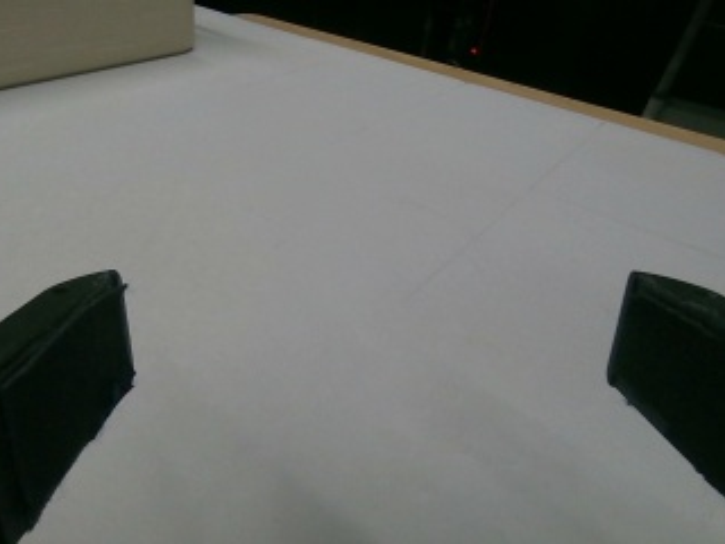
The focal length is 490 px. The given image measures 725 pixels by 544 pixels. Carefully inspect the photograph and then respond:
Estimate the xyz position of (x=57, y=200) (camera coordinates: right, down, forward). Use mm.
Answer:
(-154, -36, 238)

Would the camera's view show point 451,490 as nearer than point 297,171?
Yes

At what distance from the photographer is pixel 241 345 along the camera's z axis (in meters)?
0.175

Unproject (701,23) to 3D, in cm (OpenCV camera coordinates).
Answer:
(86.8, -64.0, 132.5)

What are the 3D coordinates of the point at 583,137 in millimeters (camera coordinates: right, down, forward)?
(159, -98, 366)

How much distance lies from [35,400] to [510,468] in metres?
0.130

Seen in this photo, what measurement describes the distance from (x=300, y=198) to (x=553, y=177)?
0.158 meters

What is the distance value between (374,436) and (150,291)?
107 millimetres

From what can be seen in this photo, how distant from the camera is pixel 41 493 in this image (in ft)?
0.205

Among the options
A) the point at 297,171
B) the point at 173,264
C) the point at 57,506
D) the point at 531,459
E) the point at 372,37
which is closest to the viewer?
the point at 57,506

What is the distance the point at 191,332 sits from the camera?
17.7cm

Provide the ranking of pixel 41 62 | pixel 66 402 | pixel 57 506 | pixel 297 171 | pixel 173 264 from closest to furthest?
pixel 66 402
pixel 57 506
pixel 173 264
pixel 297 171
pixel 41 62

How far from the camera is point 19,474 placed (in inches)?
2.29

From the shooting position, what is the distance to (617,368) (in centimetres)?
9.4

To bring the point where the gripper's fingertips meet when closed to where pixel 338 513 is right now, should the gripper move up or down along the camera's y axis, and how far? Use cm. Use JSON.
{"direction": "down", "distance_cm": 5.8}

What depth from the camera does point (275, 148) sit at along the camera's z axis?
30.5cm

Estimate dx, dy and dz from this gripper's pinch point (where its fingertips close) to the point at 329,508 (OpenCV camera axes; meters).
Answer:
(-0.010, 0.057, 0.019)

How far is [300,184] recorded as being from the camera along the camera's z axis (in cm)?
27.2

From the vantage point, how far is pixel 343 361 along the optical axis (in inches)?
6.85

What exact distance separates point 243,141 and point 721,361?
0.933ft

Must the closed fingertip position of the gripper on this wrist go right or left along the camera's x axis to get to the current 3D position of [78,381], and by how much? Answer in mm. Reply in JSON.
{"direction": "left", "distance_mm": 44}

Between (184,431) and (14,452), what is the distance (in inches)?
3.61

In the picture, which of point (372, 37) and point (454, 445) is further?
point (372, 37)

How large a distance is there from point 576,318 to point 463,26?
1.909m

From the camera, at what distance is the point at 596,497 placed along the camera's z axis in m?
0.145

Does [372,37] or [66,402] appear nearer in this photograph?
[66,402]

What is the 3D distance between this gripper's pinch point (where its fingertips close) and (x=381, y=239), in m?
0.126
